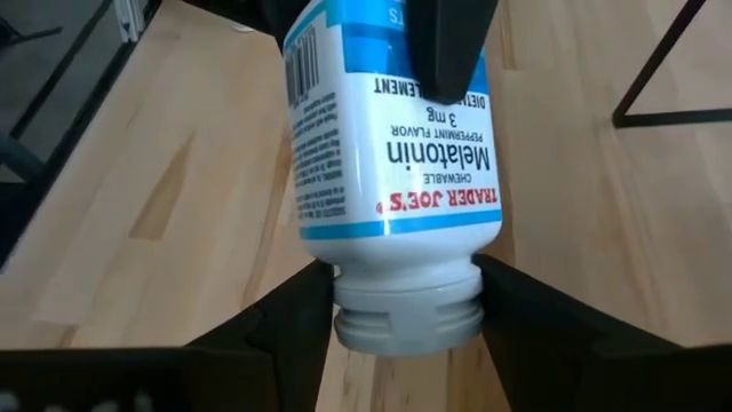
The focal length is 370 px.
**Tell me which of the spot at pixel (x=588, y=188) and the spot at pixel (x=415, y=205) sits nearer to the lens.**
the spot at pixel (x=415, y=205)

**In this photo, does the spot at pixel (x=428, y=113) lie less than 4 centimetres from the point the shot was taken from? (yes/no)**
no

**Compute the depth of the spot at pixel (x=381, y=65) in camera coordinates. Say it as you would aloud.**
eight centimetres

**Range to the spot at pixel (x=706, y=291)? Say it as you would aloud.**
twenty-two centimetres

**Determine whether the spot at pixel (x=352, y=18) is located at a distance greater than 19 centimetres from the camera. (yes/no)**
no

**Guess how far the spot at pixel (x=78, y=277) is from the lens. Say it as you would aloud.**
twenty-nine centimetres

